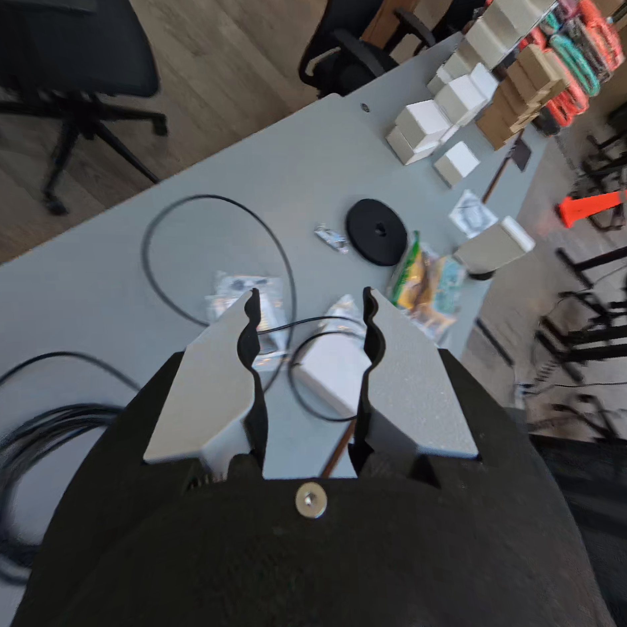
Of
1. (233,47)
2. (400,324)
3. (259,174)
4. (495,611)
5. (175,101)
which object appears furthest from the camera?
(233,47)

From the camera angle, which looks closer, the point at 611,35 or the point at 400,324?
the point at 400,324

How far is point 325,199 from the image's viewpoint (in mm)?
674

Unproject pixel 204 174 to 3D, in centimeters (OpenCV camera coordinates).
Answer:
(-22.5, -28.9, 55.6)

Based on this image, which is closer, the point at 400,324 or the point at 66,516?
the point at 66,516

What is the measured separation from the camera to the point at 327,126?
75.5cm

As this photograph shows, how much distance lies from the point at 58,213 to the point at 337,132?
3.682 ft

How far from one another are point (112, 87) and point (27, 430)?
945mm

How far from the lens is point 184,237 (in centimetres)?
50.4

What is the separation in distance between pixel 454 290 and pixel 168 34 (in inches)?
83.51

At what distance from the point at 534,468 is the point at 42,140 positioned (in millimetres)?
1760

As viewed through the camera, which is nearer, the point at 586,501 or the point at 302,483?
the point at 302,483

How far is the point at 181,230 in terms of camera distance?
0.505 m

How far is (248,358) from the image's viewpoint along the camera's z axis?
96mm

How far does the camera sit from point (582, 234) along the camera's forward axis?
3139mm

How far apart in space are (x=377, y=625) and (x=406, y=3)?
8.291 feet

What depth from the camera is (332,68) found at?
1.078 m

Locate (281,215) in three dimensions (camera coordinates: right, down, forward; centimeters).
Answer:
(-7.2, -22.2, 60.5)

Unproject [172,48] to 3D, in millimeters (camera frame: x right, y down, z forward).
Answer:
(-796, -1499, 1517)

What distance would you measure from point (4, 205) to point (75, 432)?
1.198 m

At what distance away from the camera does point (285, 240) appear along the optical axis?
0.593 m

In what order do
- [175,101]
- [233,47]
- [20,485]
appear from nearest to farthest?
[20,485]
[175,101]
[233,47]

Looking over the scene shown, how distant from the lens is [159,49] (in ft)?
4.847
